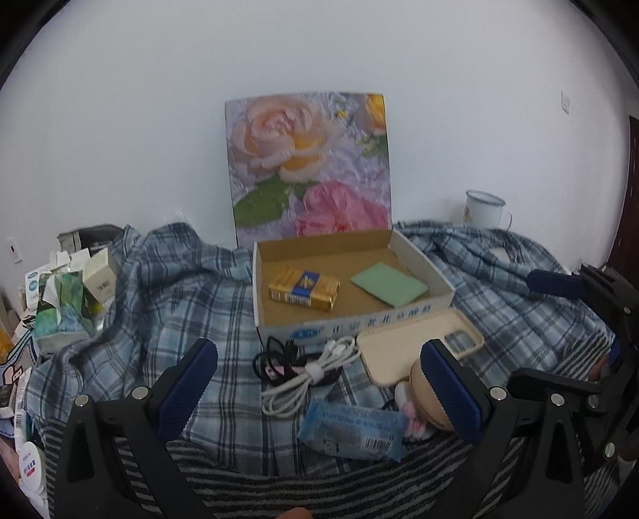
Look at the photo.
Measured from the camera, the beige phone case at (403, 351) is 24.4 cm away.
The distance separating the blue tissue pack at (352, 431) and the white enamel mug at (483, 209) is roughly 50.9 cm.
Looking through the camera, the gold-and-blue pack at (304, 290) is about 30.7 cm away.
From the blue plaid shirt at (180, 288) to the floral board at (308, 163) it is 29.4 cm.
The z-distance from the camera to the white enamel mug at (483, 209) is 43.9 cm.
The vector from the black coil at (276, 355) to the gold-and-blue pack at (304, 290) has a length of 10.2 cm.
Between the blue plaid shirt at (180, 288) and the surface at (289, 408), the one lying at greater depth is the blue plaid shirt at (180, 288).
